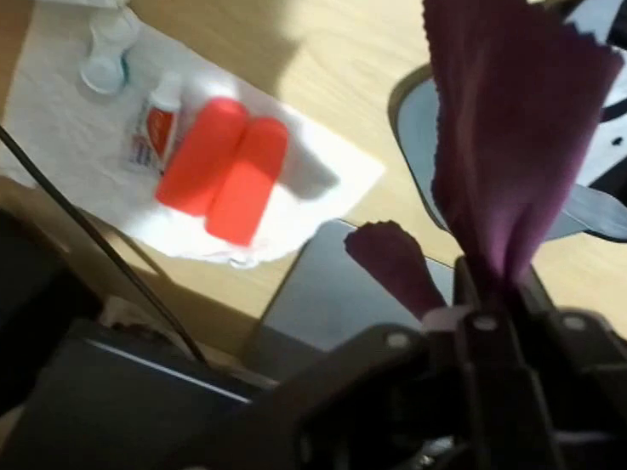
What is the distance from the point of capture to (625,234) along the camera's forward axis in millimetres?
458

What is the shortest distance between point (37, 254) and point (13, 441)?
0.620ft

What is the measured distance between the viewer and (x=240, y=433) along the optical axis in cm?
9.7

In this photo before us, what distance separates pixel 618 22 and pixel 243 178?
0.30m

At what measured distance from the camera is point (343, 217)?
53.7 centimetres

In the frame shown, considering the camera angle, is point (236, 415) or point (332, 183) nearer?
point (236, 415)

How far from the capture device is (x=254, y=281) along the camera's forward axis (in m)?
0.59

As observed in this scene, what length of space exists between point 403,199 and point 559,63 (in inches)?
15.71

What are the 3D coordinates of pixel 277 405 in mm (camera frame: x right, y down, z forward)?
(-6, 28, 104)

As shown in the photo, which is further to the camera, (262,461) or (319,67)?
(319,67)

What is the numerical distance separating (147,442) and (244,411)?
1.132 ft

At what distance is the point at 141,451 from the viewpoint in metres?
0.42

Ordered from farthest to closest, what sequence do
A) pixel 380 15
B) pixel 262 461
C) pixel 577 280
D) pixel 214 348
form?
1. pixel 214 348
2. pixel 577 280
3. pixel 380 15
4. pixel 262 461

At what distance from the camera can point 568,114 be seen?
0.418 ft

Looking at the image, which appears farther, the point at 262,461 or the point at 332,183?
the point at 332,183

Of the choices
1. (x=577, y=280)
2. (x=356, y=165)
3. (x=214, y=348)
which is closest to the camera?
(x=356, y=165)

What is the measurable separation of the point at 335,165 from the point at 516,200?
1.225 feet

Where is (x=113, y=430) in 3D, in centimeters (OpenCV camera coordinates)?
(-12.6, 12.5, 41.4)

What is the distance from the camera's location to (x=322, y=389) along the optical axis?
0.11m

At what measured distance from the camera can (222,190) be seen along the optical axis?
1.676 ft

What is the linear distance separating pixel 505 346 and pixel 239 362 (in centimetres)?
55.1

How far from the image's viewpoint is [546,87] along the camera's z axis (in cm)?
12.8

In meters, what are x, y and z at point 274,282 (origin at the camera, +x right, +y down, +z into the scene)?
(-0.035, 0.044, 0.585)
